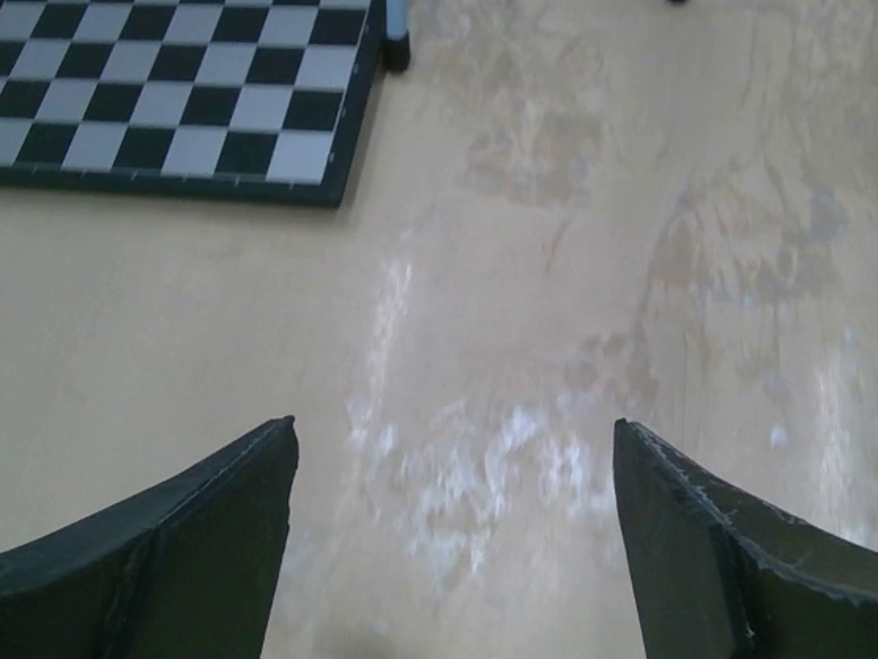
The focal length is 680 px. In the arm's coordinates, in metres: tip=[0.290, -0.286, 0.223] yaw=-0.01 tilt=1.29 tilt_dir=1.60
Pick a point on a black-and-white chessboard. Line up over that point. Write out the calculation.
Black-and-white chessboard: pixel (161, 73)
Going straight down, the gripper lands at: (525, 552)
Gap right in the image ≈ -0.240 m
Gap up in the image ≈ 0.310 m
Image right, in the arm's axes = (cos(yaw), sin(yaw)) = (cos(-0.01), sin(-0.01)) = (1.000, -0.010)
Image up, in the arm's axes = (-sin(yaw), cos(yaw)) = (0.010, 1.000)
Move = gap right × image right + gap up × image up = -0.240 × (1.000, -0.010) + 0.310 × (0.010, 1.000) = (-0.237, 0.312) m
Target = tip + move = (0.290, -0.286) + (-0.237, 0.312) = (0.053, 0.026) m
Distance to move = √((-0.237)² + 0.312²) = 0.392 m
Lined up to begin with (within 0.02 m)? 0.392 ≥ 0.02, so no
